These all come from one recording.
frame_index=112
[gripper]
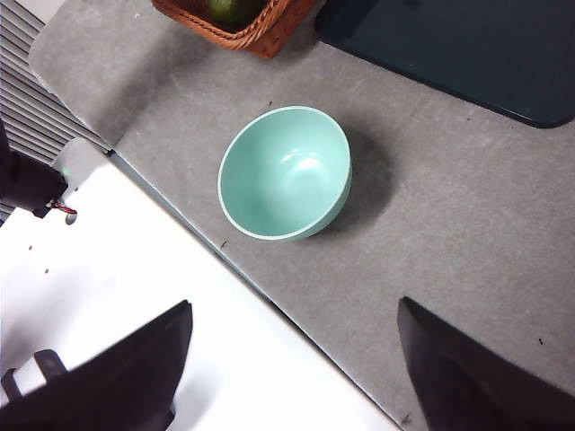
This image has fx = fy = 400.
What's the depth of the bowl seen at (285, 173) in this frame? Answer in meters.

0.390 metres

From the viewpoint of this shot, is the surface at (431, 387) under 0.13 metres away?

Yes

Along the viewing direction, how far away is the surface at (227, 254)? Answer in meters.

0.398 metres

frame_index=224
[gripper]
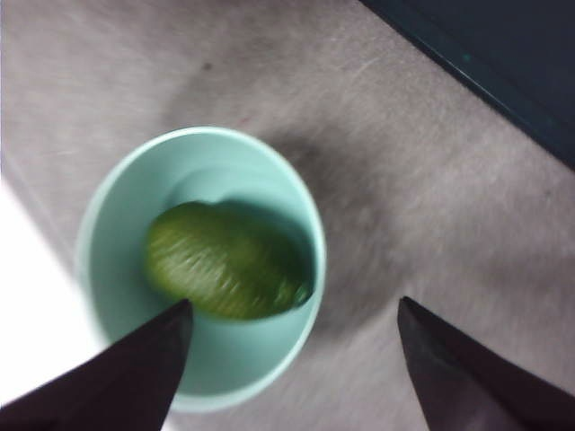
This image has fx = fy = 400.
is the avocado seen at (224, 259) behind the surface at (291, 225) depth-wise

No

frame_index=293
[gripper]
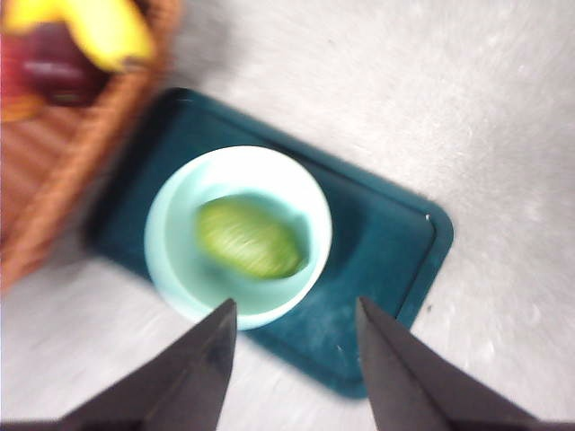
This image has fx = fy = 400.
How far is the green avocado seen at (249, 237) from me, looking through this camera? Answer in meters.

0.272 metres

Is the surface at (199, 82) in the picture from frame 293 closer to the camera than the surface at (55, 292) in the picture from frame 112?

Yes

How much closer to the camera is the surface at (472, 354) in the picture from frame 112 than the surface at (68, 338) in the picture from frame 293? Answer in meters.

0.247 metres

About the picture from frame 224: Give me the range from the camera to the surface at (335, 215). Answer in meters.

0.219 metres

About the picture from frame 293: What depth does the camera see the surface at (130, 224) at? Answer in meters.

0.339 metres

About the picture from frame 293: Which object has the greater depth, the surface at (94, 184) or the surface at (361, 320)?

The surface at (94, 184)

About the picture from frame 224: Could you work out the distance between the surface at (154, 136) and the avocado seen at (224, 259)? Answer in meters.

0.116 metres

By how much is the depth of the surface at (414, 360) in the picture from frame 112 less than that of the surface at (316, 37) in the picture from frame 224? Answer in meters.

0.122 metres

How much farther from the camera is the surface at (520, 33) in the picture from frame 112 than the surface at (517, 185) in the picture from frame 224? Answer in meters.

0.151 metres

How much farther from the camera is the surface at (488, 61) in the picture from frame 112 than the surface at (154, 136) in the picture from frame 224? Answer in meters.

0.091 metres

